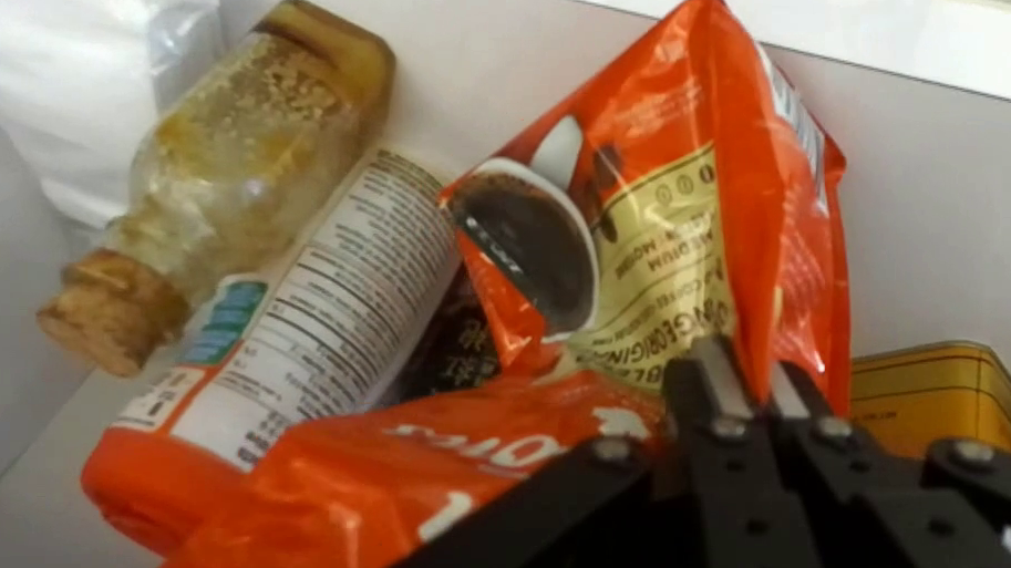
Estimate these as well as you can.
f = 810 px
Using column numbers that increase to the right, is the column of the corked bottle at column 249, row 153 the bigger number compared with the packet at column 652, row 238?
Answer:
no
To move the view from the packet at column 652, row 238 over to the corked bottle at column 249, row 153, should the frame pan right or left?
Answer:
left
